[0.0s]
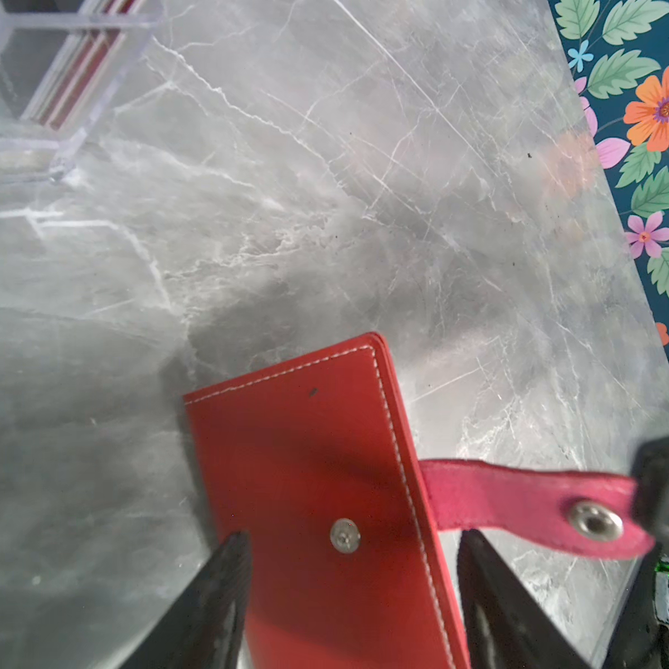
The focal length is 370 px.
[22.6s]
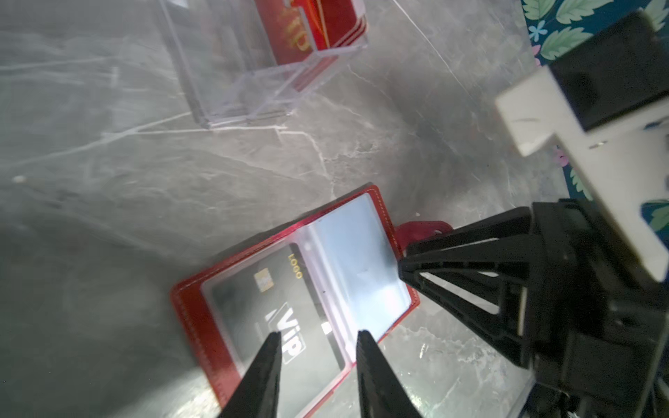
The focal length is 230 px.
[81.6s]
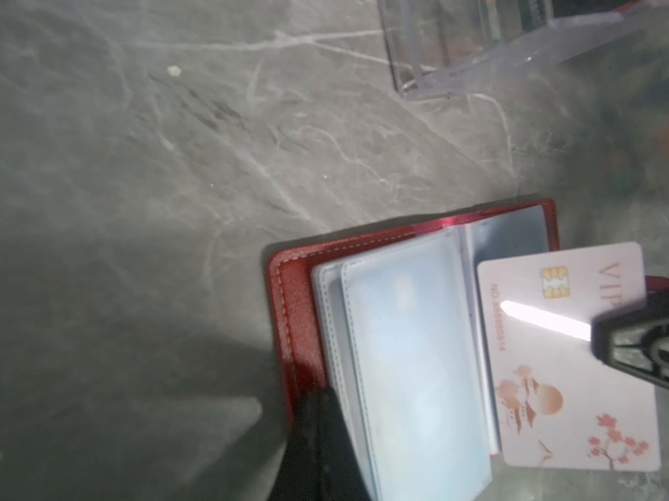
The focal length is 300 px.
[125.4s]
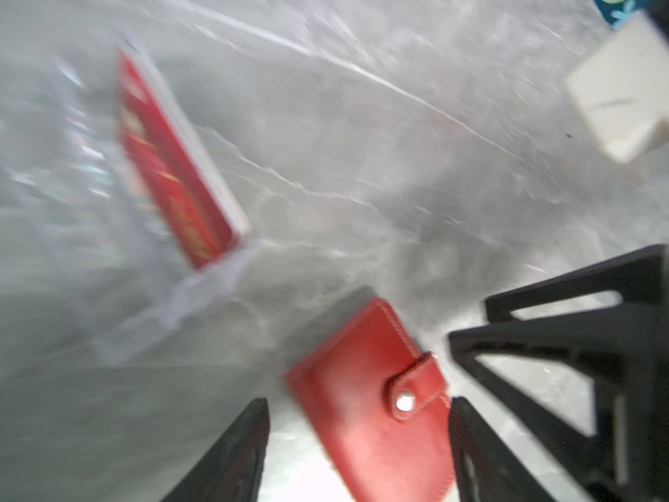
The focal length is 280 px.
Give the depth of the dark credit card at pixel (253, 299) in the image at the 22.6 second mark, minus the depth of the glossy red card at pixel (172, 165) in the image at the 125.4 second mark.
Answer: 27mm
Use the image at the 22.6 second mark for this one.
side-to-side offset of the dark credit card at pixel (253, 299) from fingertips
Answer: 42mm to the left
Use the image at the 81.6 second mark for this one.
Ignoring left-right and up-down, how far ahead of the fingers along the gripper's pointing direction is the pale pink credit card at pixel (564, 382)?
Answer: 19mm
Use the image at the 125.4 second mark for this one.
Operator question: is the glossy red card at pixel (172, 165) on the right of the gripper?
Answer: no
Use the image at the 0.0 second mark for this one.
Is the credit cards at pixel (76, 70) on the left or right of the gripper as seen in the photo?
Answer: left
